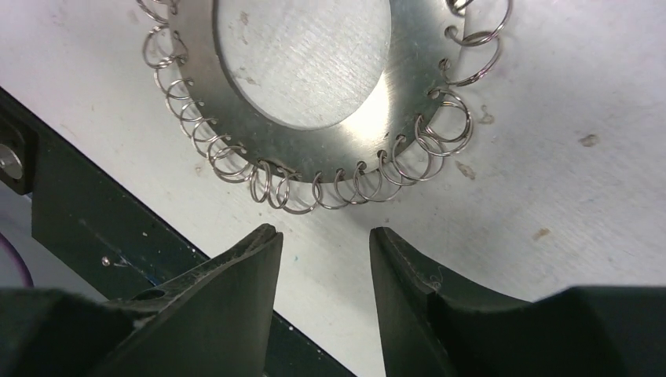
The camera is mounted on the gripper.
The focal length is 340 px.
what is distance between the surface at <492, 131> and the surface at <41, 219>
Answer in centimetres. Answer in a sentence.
I'd say 36.5 centimetres.
what is distance between the surface at <41, 172> and the surface at <459, 209>
Answer in centimetres. Answer in a sentence.
I'd say 31.4 centimetres.
what is distance between the surface at <437, 149> and the surface at <88, 123>
Answer in centimetres. Answer in a sentence.
I'd say 22.7 centimetres.
Checking: how far is the surface at <345, 323> from my camera right now? Answer in centimetres. Tell me briefly.
Close to 21.2 centimetres.
